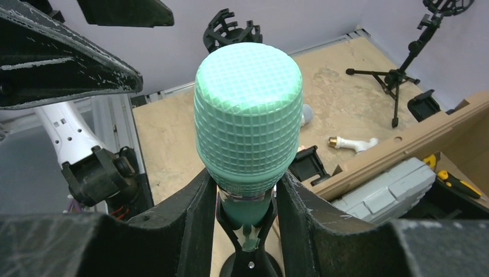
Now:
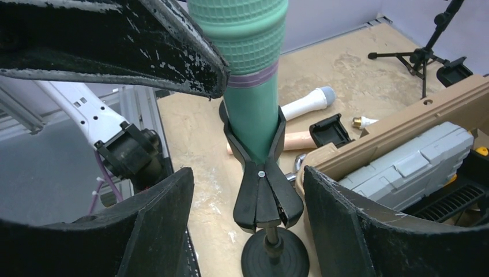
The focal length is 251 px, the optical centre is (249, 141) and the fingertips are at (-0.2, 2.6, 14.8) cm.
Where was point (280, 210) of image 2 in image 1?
out of view
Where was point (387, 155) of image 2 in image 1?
[358, 189]
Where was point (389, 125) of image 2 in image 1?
[362, 163]
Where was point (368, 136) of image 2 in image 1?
[342, 174]
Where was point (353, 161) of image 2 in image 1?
[326, 197]
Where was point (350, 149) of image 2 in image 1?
[325, 188]
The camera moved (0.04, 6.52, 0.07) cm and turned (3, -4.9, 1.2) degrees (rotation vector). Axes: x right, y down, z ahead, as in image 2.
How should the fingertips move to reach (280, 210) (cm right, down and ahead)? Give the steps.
Same point in image 1: out of view, so can't triangulate
Depth: about 14.9 cm
Right of the camera = (x - centre x) * depth / focal length = (280 - 249) * 14.9 / 251 = 1.8 cm
Down from the camera = (y - centre y) * depth / focal length = (210 - 141) * 14.9 / 251 = 4.1 cm
Offset = (right, down, depth) - fingertips = (1.8, 4.1, 14.9) - (-0.2, 2.6, 14.8) = (2.0, 1.5, 0.1) cm
Would closing now pinch that exact spot? maybe
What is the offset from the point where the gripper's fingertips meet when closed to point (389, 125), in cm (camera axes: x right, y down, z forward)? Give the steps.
Same point in image 1: (362, 163)
Lens distortion: small
With the camera's turn undone = (362, 163) rotated by (-3, 4.9, -1.2) degrees = (390, 175)
Parallax in y = 175 - 125 = 50 px
Pixels from centre = 175 - 141 = 34 px
Depth = (focal length * move down - pixels from centre * move ahead) / parallax = (251 * 6.52 - 34 * 0.07) / 50 = (1636.52 - 2.38) / 50 = 1634.14 / 50 = 32.7 cm
Right of the camera: about 18.4 cm
Down from the camera: about -2.2 cm
Offset = (right, down, depth) - fingertips = (18.4, -2.2, 32.7) - (-0.2, 2.6, 14.8) = (18.6, -4.8, 17.9) cm
Would closing now pinch that exact spot? no
